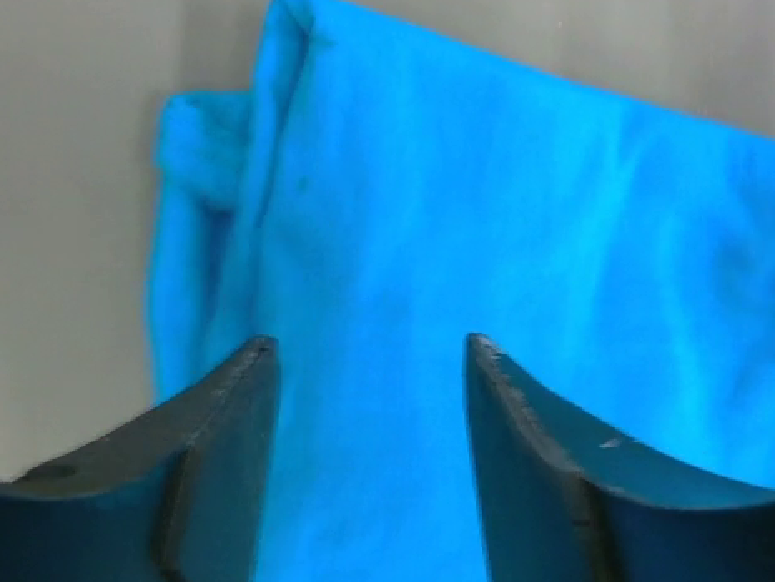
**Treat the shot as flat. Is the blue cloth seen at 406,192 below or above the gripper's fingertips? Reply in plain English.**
The blue cloth seen at 406,192 appears above the gripper's fingertips in the shot.

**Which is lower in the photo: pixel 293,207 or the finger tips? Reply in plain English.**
The finger tips are lower in the photo.

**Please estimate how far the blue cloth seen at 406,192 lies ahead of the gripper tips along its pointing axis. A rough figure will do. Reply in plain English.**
Only counting the approach direction, the blue cloth seen at 406,192 is forward of the fingertip plane by 5 centimetres.

